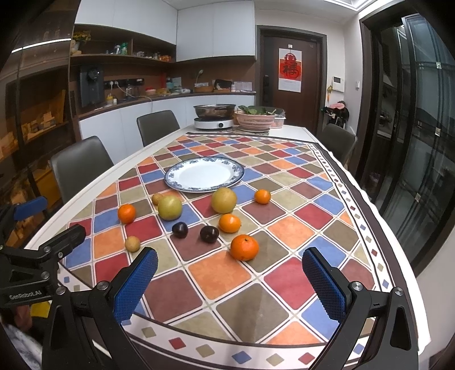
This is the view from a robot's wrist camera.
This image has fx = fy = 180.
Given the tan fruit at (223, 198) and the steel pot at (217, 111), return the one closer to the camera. The tan fruit.
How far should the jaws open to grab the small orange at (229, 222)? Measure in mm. 37 mm
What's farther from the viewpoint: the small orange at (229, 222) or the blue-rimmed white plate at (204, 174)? The blue-rimmed white plate is deeper.
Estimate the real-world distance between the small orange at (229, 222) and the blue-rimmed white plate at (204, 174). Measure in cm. Roughly 23.8 cm.
